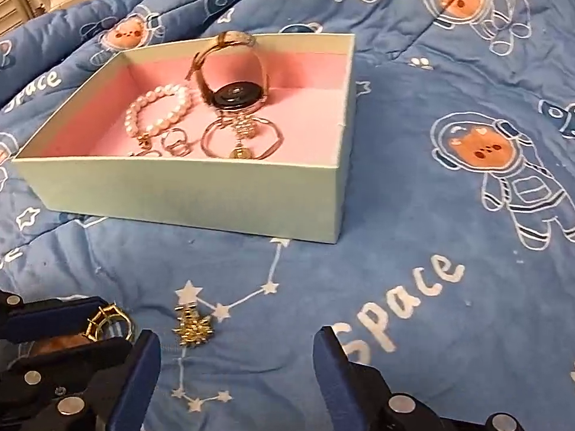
- Let's figure out how wide the gold brooch located at column 194, row 328 is. Measure in centimetres. Number only.
= 1.8
- What's the camera depth reading for the gold brooch located at column 194, row 328 (centimetres)? Number only.
= 15.7
